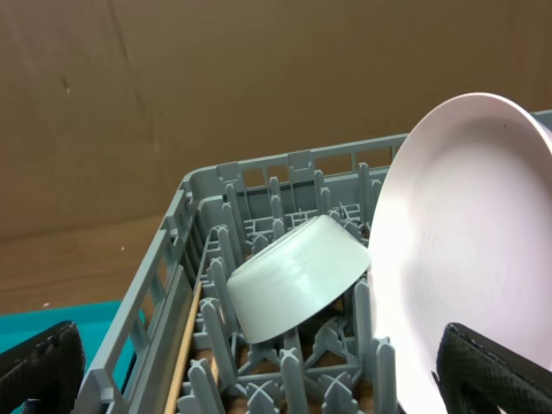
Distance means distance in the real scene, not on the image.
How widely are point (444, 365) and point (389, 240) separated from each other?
20.5 cm

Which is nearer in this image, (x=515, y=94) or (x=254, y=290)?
(x=254, y=290)

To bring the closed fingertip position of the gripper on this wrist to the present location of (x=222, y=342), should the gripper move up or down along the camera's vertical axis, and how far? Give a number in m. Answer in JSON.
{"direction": "down", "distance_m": 0.061}

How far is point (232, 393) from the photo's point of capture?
10.98 inches

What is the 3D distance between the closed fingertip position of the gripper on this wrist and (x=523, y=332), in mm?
154

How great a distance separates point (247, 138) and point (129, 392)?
1.383 feet

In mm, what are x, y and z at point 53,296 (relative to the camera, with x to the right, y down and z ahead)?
(-280, 112, 454)

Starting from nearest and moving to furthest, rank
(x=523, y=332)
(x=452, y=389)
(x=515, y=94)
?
(x=452, y=389) < (x=523, y=332) < (x=515, y=94)

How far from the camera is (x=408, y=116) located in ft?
1.919

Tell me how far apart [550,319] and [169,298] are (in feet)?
0.861

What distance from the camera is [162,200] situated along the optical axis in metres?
0.619

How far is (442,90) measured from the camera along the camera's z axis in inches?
22.48

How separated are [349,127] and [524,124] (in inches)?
16.53

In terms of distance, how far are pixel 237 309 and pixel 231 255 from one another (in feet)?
0.302

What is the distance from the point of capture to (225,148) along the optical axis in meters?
0.587

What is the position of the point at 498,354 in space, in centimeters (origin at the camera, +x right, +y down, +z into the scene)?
(4.5, 3.0, 7.7)

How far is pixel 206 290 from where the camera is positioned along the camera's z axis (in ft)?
1.283

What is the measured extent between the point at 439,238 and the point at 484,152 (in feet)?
0.213

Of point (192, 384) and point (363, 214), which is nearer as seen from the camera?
point (192, 384)

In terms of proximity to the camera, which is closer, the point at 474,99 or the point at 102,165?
the point at 474,99

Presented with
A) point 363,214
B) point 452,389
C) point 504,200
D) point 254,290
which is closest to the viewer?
point 452,389

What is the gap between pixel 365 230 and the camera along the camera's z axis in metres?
0.467

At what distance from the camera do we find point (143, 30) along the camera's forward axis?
0.506m

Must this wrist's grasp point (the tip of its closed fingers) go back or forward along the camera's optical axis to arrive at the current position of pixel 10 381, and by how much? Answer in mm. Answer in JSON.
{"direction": "back", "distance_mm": 28}

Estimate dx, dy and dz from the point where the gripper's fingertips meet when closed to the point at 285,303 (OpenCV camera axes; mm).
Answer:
(11, 26, 141)

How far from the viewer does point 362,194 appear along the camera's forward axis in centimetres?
48.1

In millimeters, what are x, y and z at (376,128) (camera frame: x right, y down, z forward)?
(156, -123, 589)
